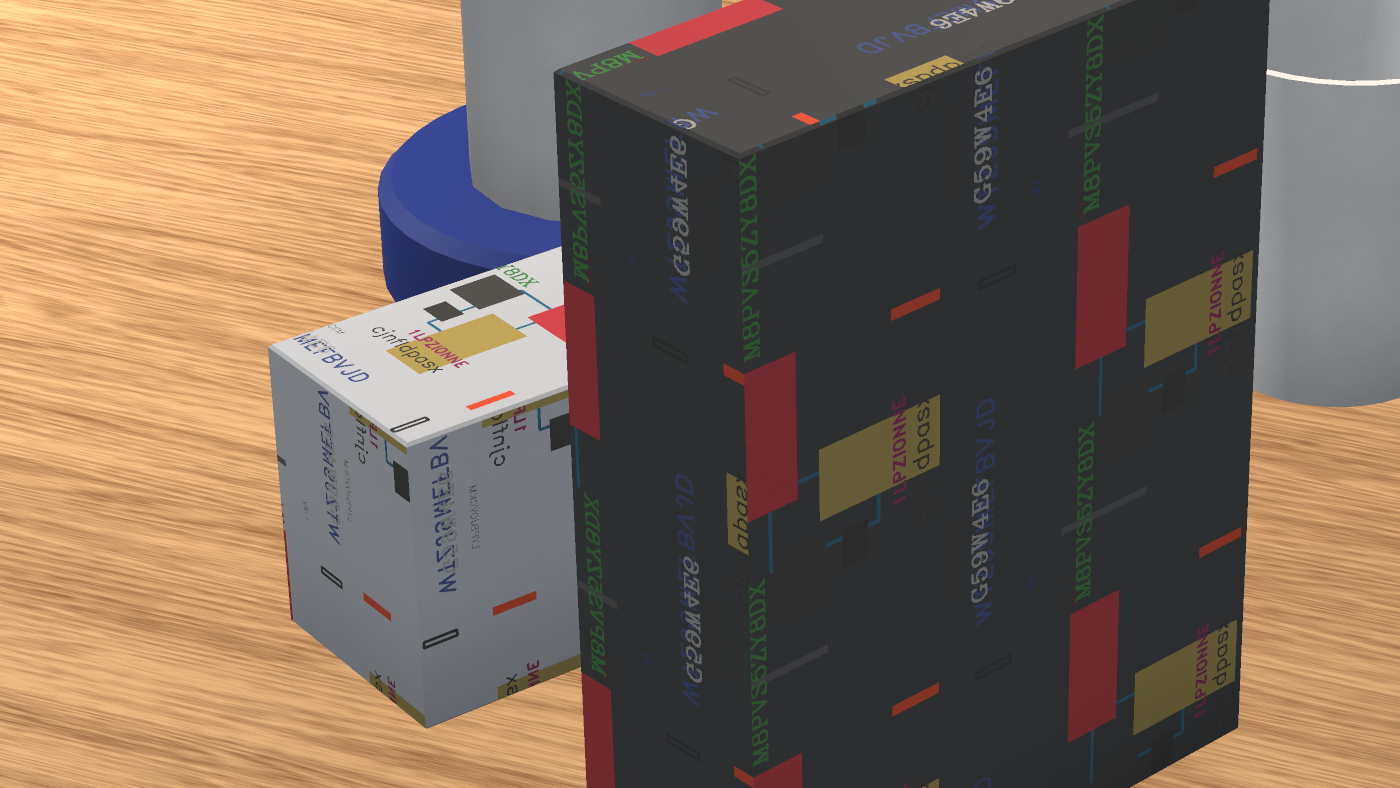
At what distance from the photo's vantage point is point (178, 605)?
108.3 cm

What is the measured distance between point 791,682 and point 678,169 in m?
0.122

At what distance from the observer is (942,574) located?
0.921 meters

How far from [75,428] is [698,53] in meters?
0.351

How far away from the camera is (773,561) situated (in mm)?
881

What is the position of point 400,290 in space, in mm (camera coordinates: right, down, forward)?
(-87, -30, 1215)

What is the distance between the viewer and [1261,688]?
3.397ft

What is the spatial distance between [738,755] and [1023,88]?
0.157 m

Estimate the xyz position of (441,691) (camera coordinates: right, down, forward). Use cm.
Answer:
(-6.4, 7.3, 102.6)

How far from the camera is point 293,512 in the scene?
1053mm

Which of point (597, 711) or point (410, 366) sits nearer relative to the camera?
point (597, 711)

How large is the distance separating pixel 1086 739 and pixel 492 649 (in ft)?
0.499

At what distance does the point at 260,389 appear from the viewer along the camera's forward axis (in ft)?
3.888

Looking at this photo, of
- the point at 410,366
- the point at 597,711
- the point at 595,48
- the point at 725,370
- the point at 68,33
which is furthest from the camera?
the point at 68,33

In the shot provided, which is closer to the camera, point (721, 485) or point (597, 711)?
point (721, 485)

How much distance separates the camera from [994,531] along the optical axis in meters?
0.928

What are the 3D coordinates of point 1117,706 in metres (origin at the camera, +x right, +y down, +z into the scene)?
(0.098, 0.074, 0.982)

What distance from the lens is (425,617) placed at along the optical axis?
101.3 cm

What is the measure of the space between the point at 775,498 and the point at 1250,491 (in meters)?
0.279

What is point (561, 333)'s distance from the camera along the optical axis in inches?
40.80

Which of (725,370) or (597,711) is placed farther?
(597,711)

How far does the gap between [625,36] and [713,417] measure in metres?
0.320

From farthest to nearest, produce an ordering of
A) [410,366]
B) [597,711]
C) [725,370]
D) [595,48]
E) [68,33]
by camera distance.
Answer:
[68,33], [595,48], [410,366], [597,711], [725,370]
